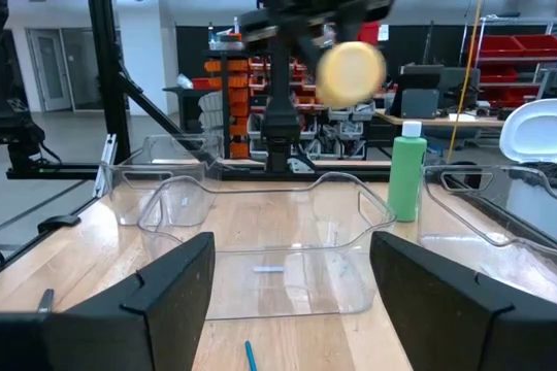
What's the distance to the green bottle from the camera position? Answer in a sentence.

Along the camera's viewing axis, the green bottle is 0.533 meters out.

